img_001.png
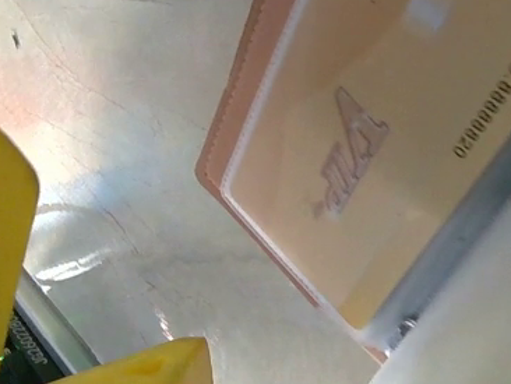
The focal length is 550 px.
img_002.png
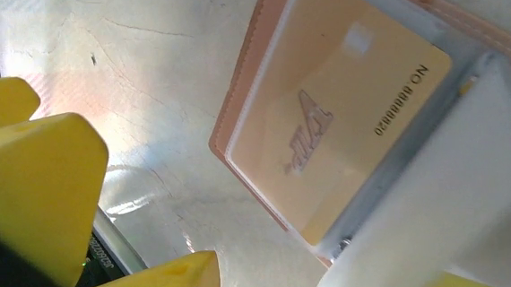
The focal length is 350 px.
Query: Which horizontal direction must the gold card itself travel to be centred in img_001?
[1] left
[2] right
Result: 1
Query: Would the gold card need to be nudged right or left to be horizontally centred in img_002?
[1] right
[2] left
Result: 2
